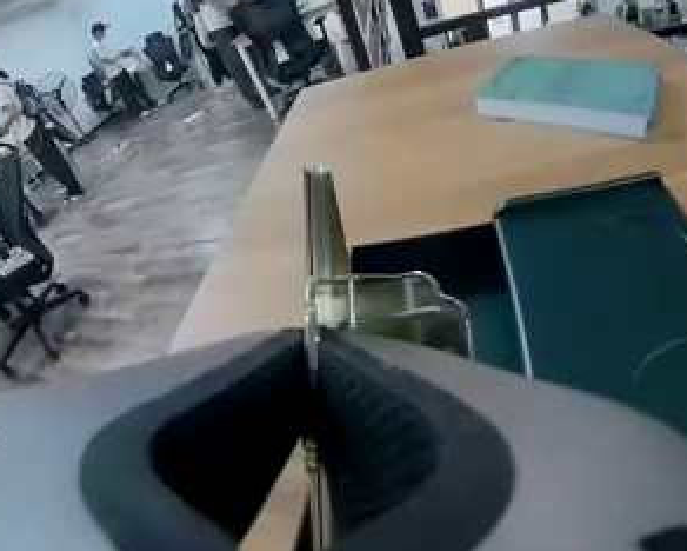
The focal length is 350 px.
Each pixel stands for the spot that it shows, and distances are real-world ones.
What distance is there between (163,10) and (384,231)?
5.77 m

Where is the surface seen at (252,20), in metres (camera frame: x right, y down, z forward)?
(-0.611, -1.706, 1.921)

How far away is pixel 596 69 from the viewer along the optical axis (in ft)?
1.32

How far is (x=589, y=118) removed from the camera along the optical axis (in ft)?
1.24

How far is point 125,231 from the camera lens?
229.7 cm

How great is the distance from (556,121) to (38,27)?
677.9 centimetres

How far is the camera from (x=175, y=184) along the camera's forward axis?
2571 millimetres

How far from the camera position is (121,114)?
16.204 feet

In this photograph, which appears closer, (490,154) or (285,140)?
(490,154)

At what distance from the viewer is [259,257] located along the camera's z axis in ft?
1.46

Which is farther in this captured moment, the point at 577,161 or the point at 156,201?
the point at 156,201

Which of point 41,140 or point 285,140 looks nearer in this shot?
point 285,140

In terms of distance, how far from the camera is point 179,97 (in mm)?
4663

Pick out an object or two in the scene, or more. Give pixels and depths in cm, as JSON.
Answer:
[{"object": "container", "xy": [627, 300], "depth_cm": 19.7}, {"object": "teal book", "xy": [565, 95], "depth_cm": 39.8}]

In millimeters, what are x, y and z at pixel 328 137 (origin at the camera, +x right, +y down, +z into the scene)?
(-25, -242, 596)

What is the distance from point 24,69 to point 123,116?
1861 millimetres

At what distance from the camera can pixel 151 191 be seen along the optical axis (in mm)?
2629

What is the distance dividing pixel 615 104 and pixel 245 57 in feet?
8.66
